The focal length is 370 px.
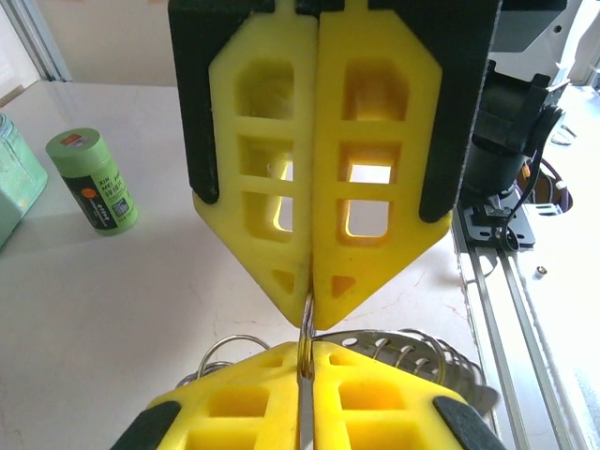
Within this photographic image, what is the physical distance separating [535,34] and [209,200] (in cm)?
34.5

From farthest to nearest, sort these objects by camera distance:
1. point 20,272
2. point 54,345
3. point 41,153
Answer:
point 41,153
point 20,272
point 54,345

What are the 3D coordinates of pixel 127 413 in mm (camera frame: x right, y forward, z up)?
(-131, 278, -144)

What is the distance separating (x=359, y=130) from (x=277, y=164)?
0.071 ft

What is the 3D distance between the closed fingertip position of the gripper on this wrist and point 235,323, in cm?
24.9

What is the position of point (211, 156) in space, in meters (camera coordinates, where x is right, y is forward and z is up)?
(-0.017, 0.069, 0.013)

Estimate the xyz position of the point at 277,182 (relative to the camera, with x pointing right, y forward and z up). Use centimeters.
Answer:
(-0.4, 6.9, 0.8)

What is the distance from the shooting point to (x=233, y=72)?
0.205 feet

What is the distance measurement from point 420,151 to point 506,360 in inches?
12.18

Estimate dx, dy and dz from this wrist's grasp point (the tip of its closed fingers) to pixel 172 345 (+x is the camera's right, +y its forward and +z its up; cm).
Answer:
(-11.2, 22.2, -6.9)

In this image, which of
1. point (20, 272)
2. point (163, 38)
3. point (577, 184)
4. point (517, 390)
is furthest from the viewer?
point (163, 38)

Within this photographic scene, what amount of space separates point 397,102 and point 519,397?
30.7 centimetres

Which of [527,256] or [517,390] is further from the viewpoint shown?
[527,256]

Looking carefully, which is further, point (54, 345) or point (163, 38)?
point (163, 38)

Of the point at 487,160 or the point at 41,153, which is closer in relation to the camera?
the point at 487,160

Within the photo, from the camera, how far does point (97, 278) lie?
1.201ft

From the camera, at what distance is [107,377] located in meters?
0.297

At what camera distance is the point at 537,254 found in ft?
1.241

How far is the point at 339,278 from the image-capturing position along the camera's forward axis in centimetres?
7.6

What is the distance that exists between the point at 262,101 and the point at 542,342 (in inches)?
13.59

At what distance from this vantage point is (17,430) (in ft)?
0.890

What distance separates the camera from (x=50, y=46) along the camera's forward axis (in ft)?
2.341

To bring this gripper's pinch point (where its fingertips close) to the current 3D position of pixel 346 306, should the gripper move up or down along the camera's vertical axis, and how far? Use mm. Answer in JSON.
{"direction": "up", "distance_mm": 18}

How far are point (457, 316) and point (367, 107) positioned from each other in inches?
12.19

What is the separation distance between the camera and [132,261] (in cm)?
38.2

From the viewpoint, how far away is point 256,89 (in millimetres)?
67

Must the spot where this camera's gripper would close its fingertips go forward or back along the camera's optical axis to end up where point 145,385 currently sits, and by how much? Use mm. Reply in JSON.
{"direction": "forward", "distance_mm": 199}
